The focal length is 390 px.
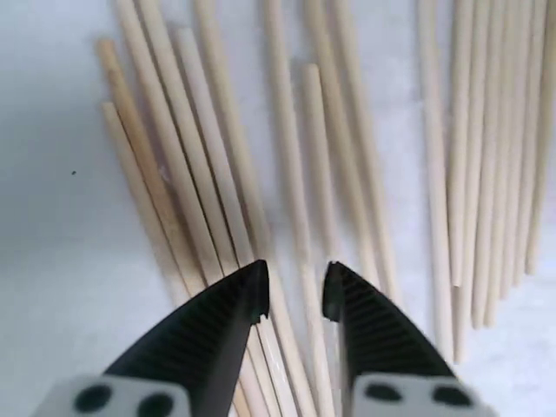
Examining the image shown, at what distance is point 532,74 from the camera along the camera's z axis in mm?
161

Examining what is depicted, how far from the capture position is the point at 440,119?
6.11 inches

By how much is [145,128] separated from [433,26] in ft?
0.36

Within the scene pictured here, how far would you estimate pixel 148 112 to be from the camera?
0.420ft

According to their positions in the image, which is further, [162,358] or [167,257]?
[167,257]

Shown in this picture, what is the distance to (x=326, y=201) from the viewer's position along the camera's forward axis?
5.84 inches

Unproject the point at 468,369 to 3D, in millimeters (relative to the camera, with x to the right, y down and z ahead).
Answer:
(84, 74, 181)

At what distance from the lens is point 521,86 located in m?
0.16

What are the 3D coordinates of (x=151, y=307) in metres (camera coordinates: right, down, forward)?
(-0.048, 0.035, 0.141)

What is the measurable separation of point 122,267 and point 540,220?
17.7 cm

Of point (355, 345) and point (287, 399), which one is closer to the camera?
point (355, 345)

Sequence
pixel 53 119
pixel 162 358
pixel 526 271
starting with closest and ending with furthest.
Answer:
1. pixel 162 358
2. pixel 53 119
3. pixel 526 271

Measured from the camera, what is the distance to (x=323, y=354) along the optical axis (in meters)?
0.16

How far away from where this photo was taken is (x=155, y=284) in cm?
13.9

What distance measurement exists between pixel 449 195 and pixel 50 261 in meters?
0.15

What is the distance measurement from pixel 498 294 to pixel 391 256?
5.9 cm

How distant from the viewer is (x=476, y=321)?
0.18m

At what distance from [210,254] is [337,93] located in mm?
74

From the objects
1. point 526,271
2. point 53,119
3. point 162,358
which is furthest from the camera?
point 526,271

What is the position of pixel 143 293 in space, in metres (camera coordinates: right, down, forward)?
(-0.050, 0.030, 0.139)

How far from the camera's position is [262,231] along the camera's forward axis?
14.5 cm

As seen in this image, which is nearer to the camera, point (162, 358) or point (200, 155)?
point (162, 358)

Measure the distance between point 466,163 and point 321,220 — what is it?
0.217 ft
